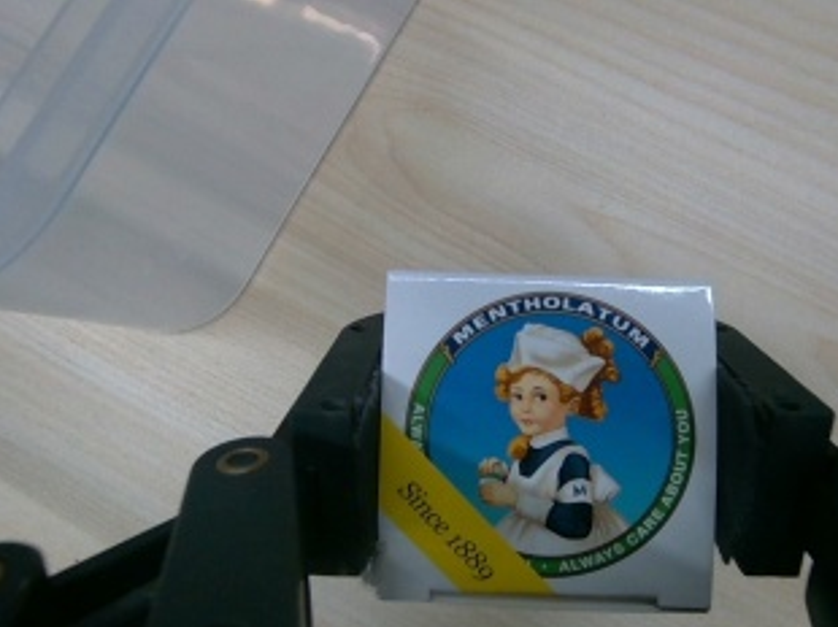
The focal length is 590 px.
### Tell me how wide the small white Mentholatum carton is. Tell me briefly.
Best guess: 41 mm.

